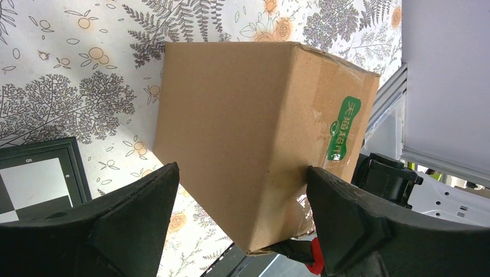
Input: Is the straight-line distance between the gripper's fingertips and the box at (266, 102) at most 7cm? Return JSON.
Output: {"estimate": true}
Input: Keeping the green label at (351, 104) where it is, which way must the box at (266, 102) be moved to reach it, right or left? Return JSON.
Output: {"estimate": "right"}
